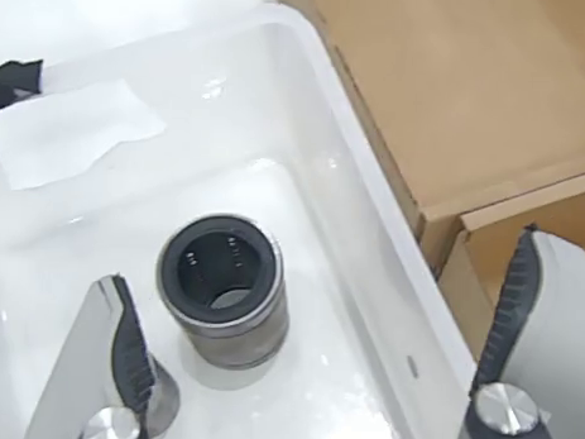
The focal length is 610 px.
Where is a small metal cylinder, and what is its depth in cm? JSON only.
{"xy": [219, 273], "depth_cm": 27.9}
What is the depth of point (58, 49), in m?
0.384
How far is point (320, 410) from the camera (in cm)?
29.6
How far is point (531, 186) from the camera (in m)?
0.263
